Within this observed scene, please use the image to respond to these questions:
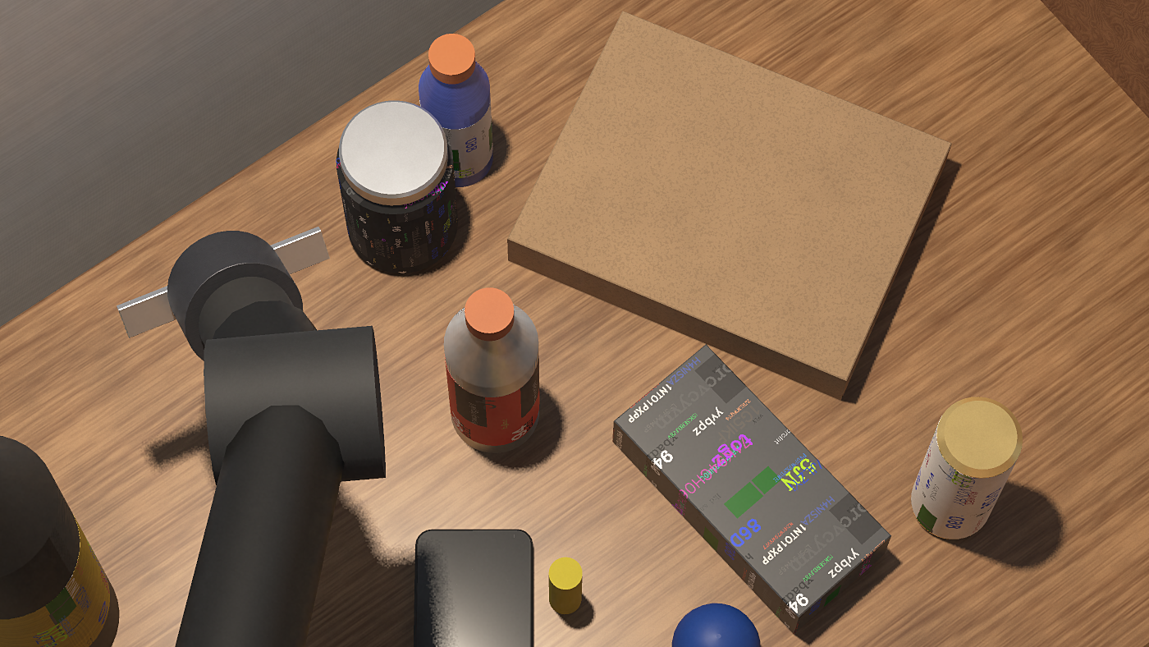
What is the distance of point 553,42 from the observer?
73.86 inches

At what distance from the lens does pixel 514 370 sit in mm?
1641

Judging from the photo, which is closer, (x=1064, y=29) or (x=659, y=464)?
(x=659, y=464)

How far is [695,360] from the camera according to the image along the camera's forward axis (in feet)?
5.712

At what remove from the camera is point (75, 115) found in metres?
1.841

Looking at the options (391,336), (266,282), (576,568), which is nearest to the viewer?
(266,282)

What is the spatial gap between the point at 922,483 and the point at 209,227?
51.8 centimetres

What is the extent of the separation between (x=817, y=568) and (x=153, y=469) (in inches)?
17.45

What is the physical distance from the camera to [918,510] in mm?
1727

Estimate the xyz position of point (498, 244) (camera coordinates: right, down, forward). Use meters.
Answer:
(-0.052, -0.054, 1.817)

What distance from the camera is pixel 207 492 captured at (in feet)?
5.734

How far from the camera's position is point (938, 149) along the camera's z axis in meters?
1.804

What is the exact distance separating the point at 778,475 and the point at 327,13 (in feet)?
1.701

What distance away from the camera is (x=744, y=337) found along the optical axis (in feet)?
5.747

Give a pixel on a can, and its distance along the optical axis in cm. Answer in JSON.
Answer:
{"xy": [966, 467], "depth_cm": 161.8}

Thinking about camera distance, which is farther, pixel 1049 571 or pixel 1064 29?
pixel 1064 29

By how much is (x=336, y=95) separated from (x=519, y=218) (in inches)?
13.73

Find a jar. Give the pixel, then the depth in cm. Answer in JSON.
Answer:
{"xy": [397, 186], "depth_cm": 169.7}

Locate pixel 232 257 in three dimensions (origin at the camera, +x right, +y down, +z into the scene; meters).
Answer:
(-0.200, -0.039, 1.546)
